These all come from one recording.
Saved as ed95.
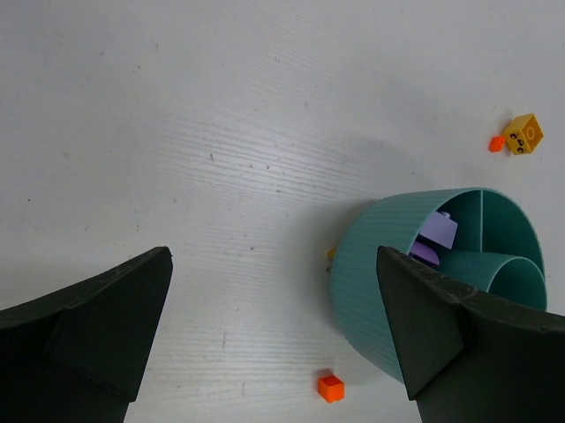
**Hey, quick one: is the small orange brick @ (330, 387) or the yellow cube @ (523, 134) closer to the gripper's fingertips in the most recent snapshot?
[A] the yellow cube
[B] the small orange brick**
B

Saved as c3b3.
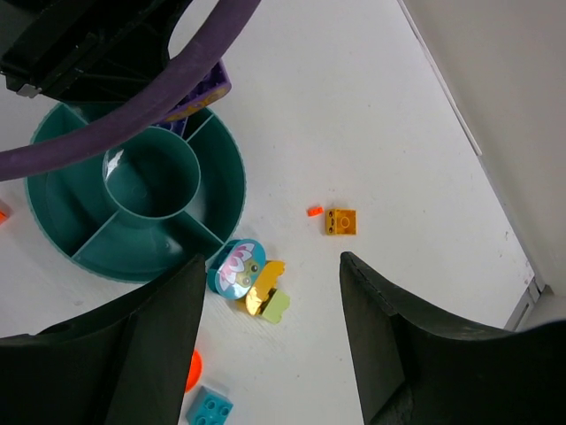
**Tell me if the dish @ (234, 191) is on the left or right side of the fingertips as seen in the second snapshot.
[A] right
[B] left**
B

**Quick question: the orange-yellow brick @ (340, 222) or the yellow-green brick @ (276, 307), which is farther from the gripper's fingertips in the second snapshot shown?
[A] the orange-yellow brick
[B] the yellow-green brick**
A

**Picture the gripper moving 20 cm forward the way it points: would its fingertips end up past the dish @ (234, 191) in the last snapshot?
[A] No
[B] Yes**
B

